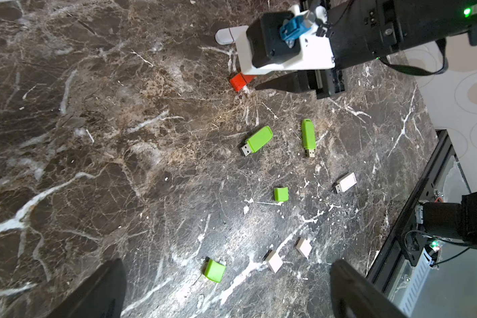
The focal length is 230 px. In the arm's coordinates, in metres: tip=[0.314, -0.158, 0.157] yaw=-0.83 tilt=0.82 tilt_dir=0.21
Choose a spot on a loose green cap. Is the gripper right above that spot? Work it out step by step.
Loose green cap: pixel (215, 270)
Spot straight below the gripper: (154, 230)
Error right in the image ≈ 0.064 m
Error up in the image ≈ -0.041 m
Image right, in the arm's axes = (cos(yaw), sin(yaw)) = (cos(-0.83), sin(-0.83)) = (0.675, -0.738)
Image up, in the arm's axes = (-sin(yaw), cos(yaw)) = (0.738, 0.675)
Move = error right × image right + error up × image up = 0.064 × (0.675, -0.738) + (-0.041) × (0.738, 0.675) = (0.013, -0.075) m
Target = tip + move = (0.314, -0.158) + (0.013, -0.075) = (0.327, -0.233) m
Distance to move = √(0.013² + (-0.075)²) = 0.076 m
Lined up (within 0.02 m)? 0.076 ≥ 0.02, so no
